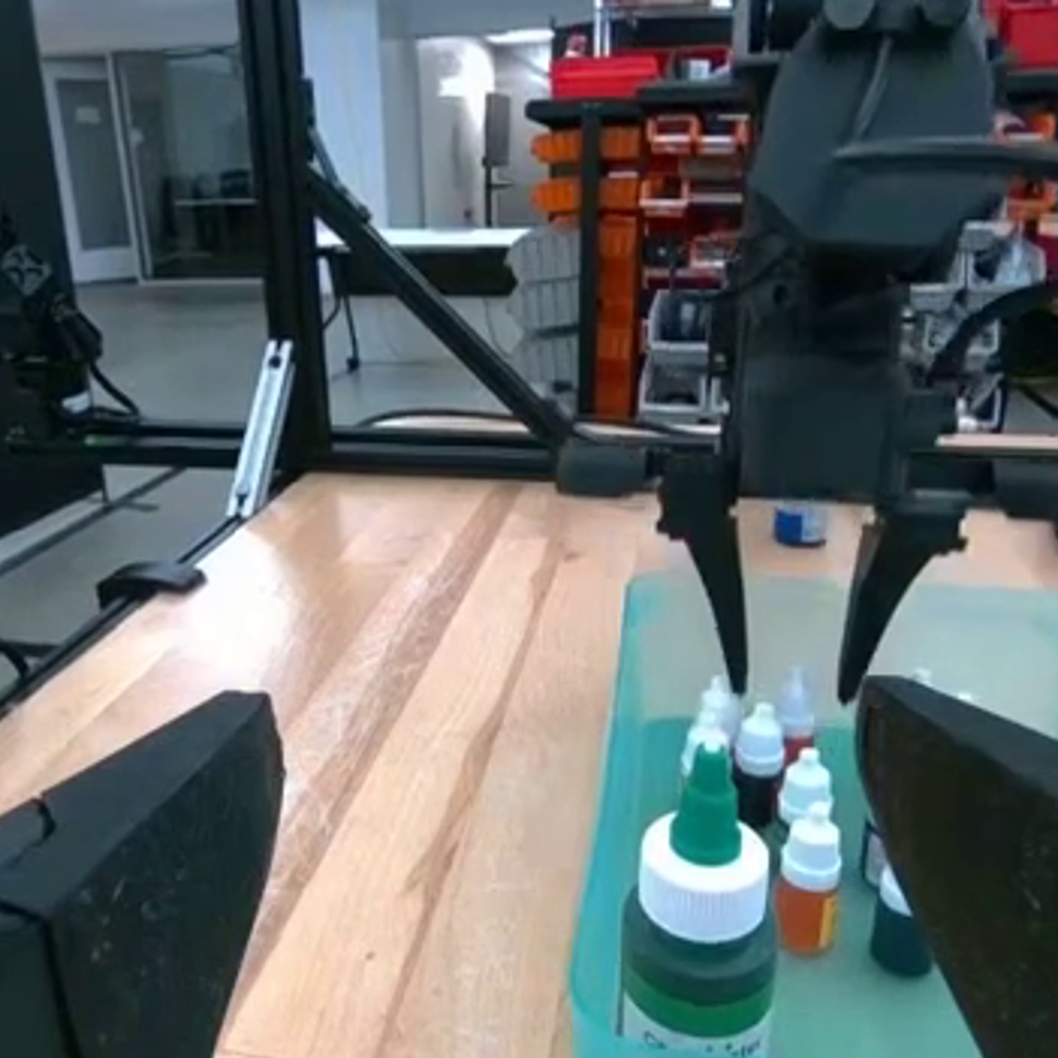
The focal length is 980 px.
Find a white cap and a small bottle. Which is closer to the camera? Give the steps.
White cap: at (700, 902), depth ≈ 21.3 cm
Small bottle: at (815, 863), depth ≈ 29.1 cm
Compare the depths: 21.3 < 29.1
Closer: white cap
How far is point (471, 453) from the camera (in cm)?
77.5
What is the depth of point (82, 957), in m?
0.06
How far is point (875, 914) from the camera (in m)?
0.31
